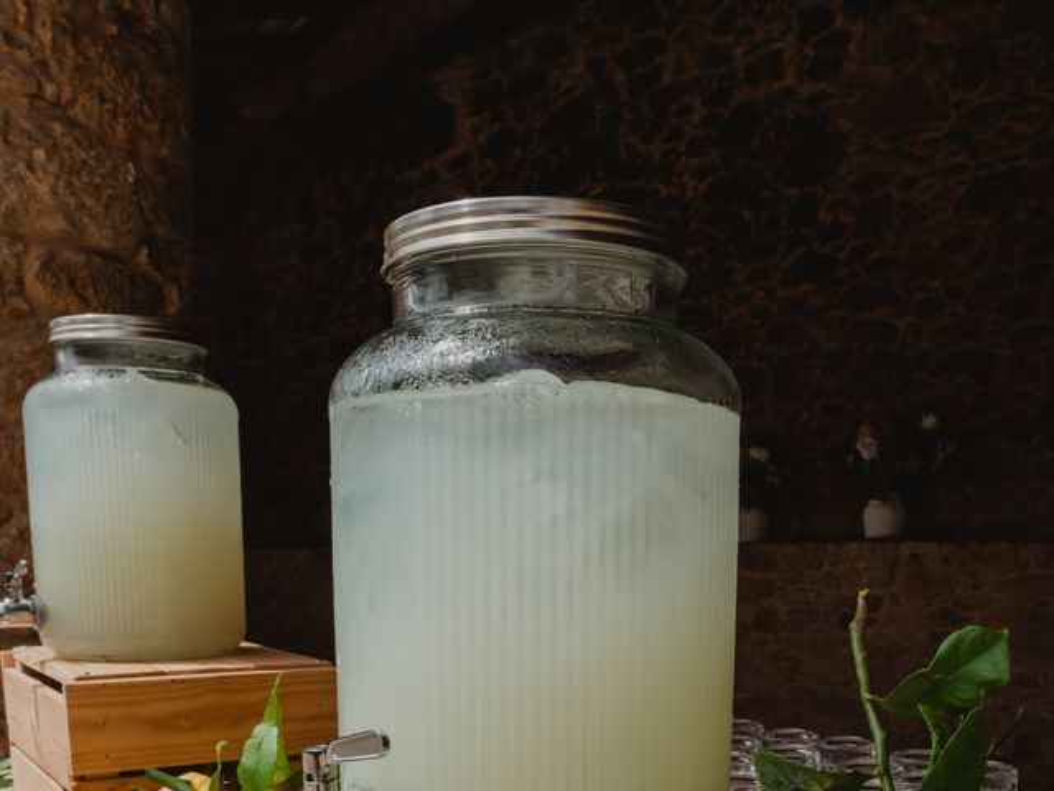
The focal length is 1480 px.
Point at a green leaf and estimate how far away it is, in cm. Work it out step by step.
Location: (956, 674)
Endpoints: (888, 711), (1008, 643)
Size in pixels = √((1008 - 888)² + (711 - 643)²) = 138 px
Physical size ≈ 6.4 cm
Depth = focal length × physical size / size in pixels = 1480 × 6.4 / 138 = 68.6 cm
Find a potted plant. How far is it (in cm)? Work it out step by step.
Location: (895, 468)
Endpoints: (865, 536), (926, 412)
Size in pixels = √((926 - 865)² + (536 - 412)²) = 138 px
Physical size ≈ 34.0 cm
Depth = focal length × physical size / size in pixels = 1480 × 34.0 / 138 = 364.6 cm
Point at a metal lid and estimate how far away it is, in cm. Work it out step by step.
Location: (519, 226)
Endpoints: (384, 233), (657, 226)
Size in pixels = √((657 - 384)² + (233 - 226)²) = 273 px
Physical size ≈ 12.6 cm
Depth = focal length × physical size / size in pixels = 1480 × 12.6 / 273 = 68.3 cm
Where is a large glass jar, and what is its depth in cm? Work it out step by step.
Location: (132, 496)
Endpoints: (116, 315), (152, 658)
Size in pixels = √((152 - 116)² + (658 - 315)²) = 345 px
Physical size ≈ 24.1 cm
Depth = focal length × physical size / size in pixels = 1480 × 24.1 / 345 = 103.4 cm
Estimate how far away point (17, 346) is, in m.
1.355
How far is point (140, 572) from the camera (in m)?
1.027
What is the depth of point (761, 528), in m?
3.755
